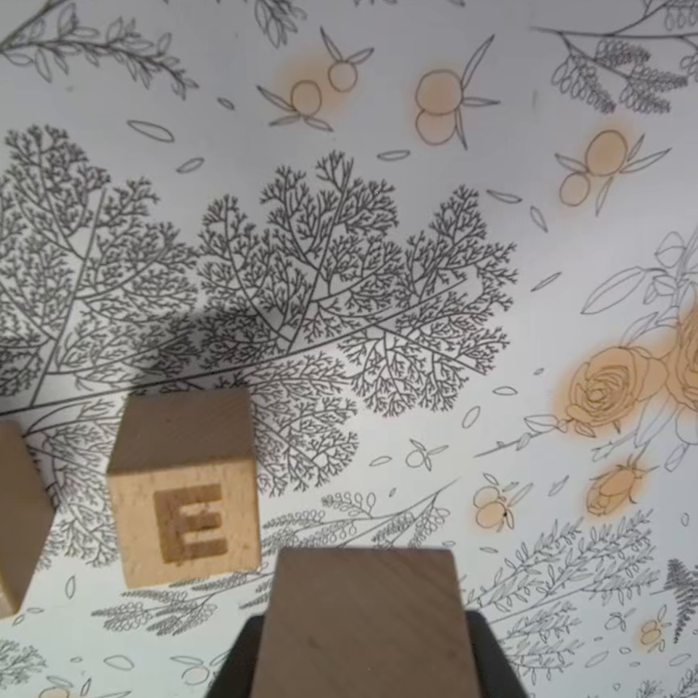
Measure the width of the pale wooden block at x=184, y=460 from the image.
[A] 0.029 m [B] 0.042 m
A
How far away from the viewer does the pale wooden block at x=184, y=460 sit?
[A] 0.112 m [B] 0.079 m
A
